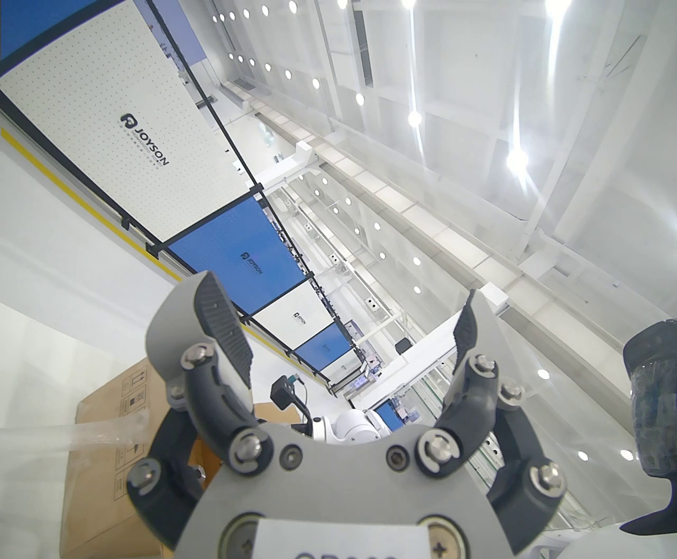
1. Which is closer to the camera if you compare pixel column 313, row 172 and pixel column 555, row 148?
pixel column 555, row 148
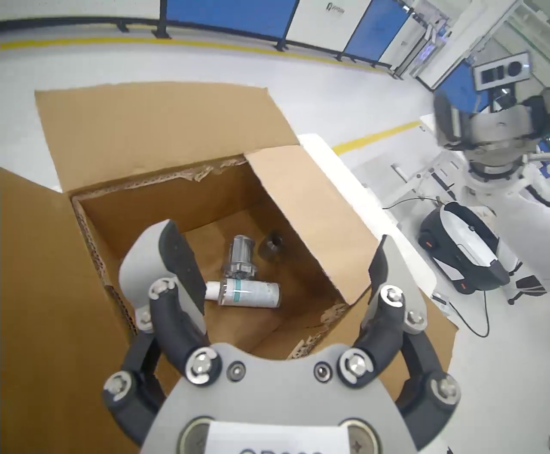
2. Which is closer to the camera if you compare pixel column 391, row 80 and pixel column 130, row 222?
pixel column 130, row 222
